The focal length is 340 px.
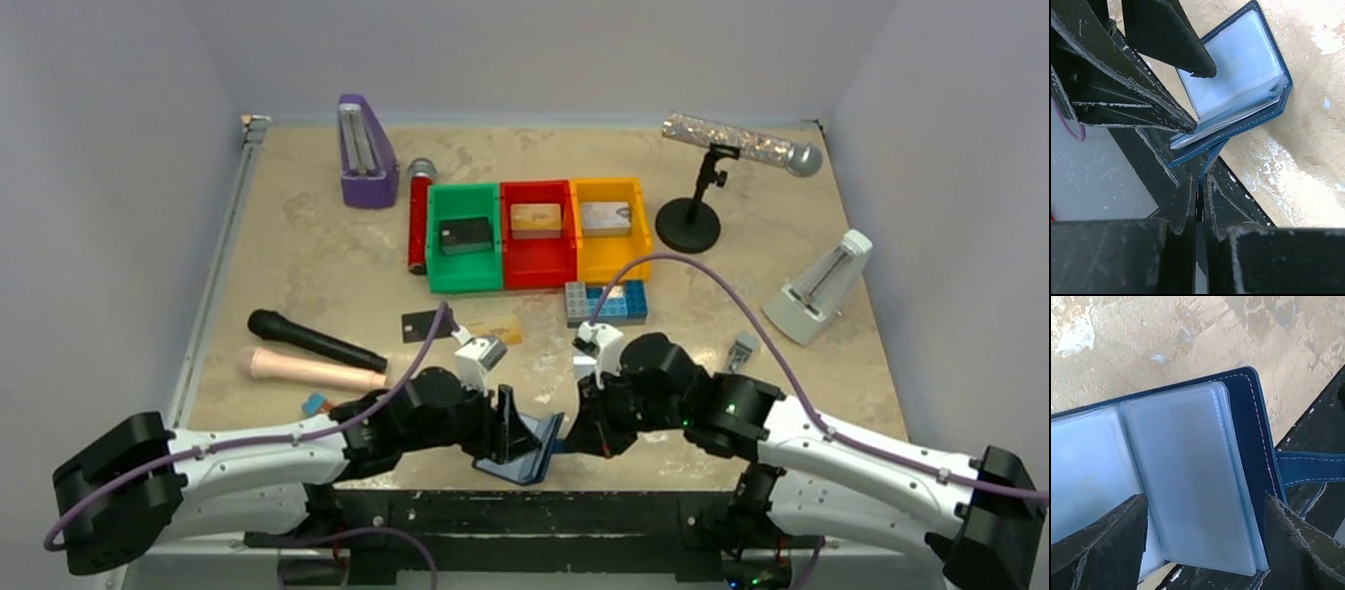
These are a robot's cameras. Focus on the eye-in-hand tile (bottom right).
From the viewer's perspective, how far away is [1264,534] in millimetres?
159

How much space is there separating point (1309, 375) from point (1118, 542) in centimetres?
24.9

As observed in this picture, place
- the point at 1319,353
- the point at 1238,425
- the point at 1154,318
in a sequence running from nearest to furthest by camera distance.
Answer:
the point at 1238,425
the point at 1154,318
the point at 1319,353

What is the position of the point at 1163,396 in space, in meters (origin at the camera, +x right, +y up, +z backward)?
(-0.016, 0.022, -0.163)

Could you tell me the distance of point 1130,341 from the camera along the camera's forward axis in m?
0.195

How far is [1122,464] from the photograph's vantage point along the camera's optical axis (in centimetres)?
18.1

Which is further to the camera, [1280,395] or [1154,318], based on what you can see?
[1280,395]

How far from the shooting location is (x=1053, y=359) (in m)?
0.171

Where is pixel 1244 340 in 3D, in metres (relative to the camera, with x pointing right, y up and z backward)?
(0.034, 0.075, -0.250)

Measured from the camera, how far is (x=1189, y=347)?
219mm

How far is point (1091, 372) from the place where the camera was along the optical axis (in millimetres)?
182

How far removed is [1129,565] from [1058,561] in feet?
0.137

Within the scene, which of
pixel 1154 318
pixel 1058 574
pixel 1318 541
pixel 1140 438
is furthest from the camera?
pixel 1154 318

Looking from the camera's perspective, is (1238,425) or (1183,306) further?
(1183,306)

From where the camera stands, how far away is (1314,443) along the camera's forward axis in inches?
11.74

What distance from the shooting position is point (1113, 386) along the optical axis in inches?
7.44

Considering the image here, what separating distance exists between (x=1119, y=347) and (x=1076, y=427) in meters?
0.054

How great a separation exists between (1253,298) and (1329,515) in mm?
200

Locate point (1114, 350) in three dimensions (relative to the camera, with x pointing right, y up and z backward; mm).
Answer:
(-45, 50, -189)

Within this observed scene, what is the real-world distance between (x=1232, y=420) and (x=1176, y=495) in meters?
0.052

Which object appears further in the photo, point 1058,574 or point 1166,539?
point 1166,539

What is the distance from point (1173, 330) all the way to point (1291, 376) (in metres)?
0.119

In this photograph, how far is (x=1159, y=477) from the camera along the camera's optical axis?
0.178 m
